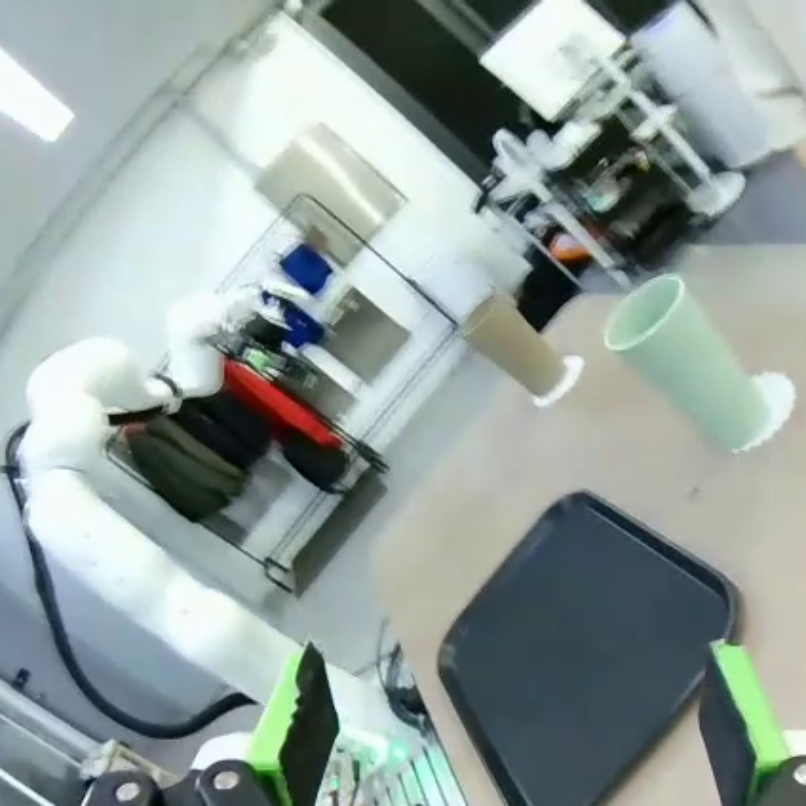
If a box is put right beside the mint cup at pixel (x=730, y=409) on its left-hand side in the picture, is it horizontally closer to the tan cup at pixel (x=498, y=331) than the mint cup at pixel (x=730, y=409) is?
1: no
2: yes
2
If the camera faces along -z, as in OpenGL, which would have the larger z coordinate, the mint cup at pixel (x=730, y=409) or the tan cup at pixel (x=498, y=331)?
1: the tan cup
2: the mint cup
2
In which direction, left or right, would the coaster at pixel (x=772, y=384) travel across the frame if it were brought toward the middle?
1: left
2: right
1
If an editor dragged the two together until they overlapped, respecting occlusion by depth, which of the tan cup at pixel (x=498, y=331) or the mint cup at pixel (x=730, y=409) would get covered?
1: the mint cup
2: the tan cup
2
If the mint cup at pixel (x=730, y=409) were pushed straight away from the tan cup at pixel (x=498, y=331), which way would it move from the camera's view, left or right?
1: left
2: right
2
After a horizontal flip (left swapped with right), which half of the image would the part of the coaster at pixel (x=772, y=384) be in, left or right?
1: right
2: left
2
